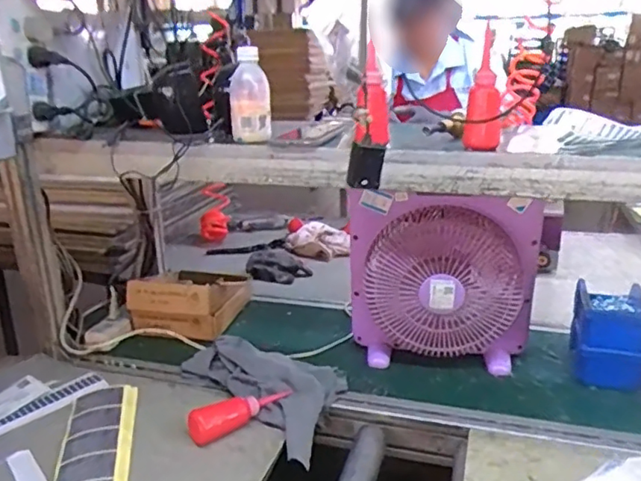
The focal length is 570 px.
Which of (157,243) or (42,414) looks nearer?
(42,414)

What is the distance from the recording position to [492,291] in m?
0.943

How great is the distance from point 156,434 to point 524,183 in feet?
2.045

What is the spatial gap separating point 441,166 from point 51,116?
62.0 cm

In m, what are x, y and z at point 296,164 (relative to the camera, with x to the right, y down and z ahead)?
(-0.035, -0.112, 0.845)

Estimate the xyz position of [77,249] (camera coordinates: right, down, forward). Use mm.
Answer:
(-563, 20, 1342)

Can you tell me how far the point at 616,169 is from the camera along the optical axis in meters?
0.716

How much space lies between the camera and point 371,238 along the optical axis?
96.1cm

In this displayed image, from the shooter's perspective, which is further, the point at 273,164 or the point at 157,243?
the point at 157,243

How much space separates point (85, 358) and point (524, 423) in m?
0.743

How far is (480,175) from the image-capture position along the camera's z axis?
762 mm

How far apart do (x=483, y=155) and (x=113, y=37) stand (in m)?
0.742

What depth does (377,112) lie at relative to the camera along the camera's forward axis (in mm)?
809

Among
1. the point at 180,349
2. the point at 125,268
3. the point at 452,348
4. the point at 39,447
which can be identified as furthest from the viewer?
the point at 125,268

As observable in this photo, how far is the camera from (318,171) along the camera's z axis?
83.4 cm

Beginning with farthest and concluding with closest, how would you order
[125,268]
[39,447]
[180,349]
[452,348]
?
[125,268] → [180,349] → [452,348] → [39,447]

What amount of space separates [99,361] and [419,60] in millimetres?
1170

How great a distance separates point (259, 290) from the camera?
127.3cm

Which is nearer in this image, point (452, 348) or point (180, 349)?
point (452, 348)

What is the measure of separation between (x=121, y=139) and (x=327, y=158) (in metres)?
0.331

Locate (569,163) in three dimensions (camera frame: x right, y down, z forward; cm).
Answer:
(32.4, -10.0, 73.0)

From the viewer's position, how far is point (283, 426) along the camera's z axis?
822mm

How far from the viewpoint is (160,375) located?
983 mm
